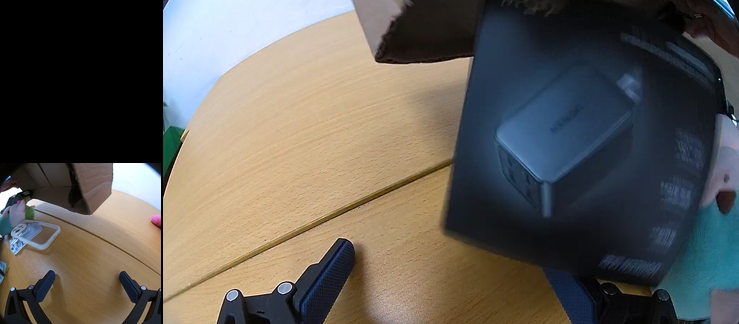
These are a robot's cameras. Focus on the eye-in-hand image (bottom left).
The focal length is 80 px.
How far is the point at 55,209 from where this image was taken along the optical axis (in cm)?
24.5

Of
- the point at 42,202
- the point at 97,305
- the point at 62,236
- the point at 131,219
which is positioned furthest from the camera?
the point at 42,202

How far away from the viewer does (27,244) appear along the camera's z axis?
145 millimetres

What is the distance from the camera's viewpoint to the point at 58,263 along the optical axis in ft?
0.365

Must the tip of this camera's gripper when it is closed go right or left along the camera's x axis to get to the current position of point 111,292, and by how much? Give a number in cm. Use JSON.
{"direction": "right", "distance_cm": 2.8}

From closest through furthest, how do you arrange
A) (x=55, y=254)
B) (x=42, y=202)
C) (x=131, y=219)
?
(x=55, y=254)
(x=131, y=219)
(x=42, y=202)

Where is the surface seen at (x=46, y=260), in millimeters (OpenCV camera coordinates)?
(-58, 27, 117)

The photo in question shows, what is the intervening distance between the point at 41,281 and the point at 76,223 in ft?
0.464

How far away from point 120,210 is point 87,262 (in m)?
0.227

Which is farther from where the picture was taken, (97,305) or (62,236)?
(62,236)

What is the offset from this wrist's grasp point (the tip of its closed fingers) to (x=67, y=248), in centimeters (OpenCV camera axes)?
(-3.3, -3.5, 0.2)

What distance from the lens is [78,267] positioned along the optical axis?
0.106 m

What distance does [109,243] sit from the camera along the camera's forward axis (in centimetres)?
13.1

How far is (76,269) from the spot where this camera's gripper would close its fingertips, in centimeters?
2.9

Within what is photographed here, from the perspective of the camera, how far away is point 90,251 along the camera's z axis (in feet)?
0.403

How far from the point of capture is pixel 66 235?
0.150 m

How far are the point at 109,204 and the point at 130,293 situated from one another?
30.0cm

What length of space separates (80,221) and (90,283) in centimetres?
13.6

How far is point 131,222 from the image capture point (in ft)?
0.582

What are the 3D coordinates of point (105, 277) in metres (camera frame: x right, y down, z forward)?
(0.033, 0.046, 0.093)

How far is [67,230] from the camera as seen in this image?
0.161 meters

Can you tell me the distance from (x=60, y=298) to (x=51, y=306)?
1.9cm

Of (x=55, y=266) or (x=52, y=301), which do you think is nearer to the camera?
(x=52, y=301)

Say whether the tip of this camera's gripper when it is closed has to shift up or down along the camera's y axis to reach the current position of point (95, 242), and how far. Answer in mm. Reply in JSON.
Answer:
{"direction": "up", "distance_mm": 45}

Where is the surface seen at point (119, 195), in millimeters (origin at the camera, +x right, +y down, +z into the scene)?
(259, -340, 402)

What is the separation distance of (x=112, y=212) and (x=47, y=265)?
229mm

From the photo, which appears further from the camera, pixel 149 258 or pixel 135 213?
pixel 135 213
